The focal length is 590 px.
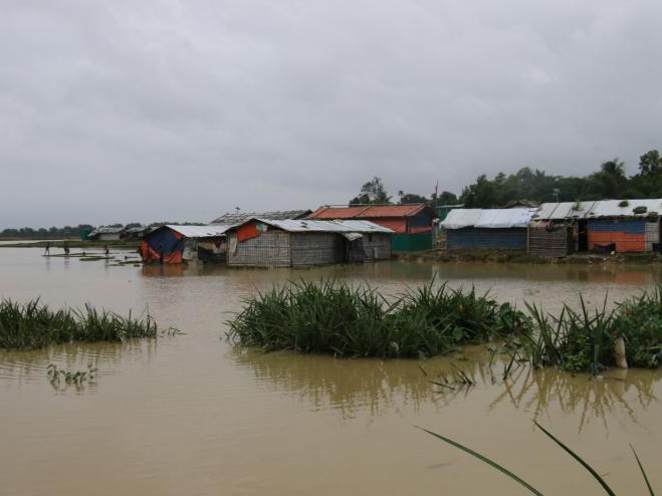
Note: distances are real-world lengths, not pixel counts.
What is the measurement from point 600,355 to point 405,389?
204 centimetres

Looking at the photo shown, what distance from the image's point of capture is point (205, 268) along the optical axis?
75.7 feet

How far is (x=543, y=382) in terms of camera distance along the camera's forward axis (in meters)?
5.51

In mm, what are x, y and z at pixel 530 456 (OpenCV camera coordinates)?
(1311, 1367, 3835)

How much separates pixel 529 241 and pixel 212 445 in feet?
74.6

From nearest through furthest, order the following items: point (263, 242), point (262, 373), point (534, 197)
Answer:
point (262, 373) → point (263, 242) → point (534, 197)

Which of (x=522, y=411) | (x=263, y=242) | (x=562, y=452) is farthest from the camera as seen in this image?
(x=263, y=242)

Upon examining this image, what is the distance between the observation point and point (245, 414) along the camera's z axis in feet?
16.0

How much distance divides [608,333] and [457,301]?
6.79ft

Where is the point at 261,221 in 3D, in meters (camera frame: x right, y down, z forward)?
(-2.60, -1.00, 22.28)

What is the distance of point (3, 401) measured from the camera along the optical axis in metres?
5.38

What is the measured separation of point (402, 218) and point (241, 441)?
28.6 metres

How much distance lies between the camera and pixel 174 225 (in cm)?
2607

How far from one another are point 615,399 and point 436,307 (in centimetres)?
275

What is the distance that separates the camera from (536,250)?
24675 mm

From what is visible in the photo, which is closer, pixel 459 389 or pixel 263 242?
pixel 459 389

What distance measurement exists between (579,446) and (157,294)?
11766 mm

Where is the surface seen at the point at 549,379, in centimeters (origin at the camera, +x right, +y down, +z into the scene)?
(209, 125, 559)

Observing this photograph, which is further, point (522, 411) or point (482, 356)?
point (482, 356)

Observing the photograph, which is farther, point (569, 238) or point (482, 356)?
point (569, 238)

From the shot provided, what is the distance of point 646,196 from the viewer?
29.2 m

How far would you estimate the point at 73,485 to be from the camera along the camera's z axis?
3605 millimetres

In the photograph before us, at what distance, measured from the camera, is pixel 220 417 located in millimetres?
4784
